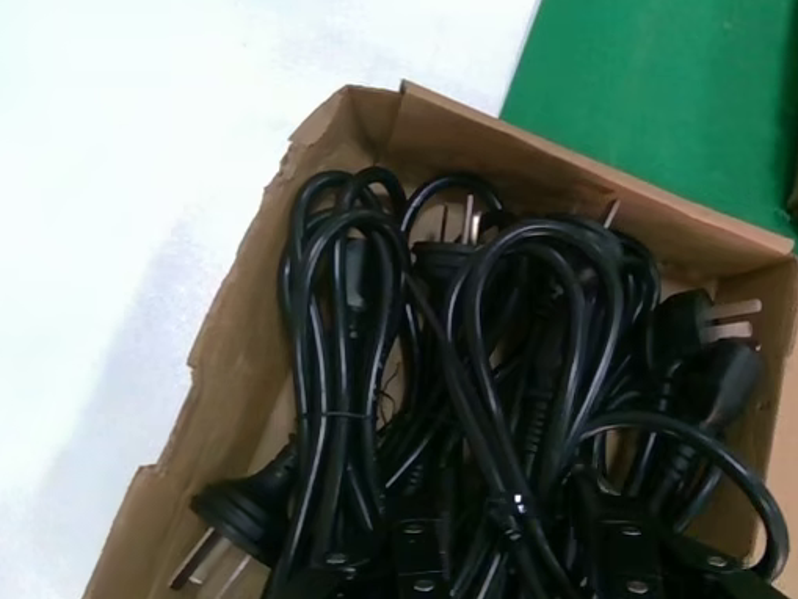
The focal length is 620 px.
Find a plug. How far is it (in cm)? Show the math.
Pixel: (242, 510)
Endpoints: (190, 502), (286, 527)
Size in pixels = sqrt((286 - 190)**2 + (527 - 502)**2) = 99 px
Real size ~ 3.2 cm
Depth = focal length * real size / size in pixels = 620 * 3.2 / 99 = 20.0 cm
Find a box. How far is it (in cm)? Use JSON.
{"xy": [413, 130], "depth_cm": 24.9}
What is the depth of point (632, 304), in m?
0.274
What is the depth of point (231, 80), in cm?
27.3
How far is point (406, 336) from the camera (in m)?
0.252
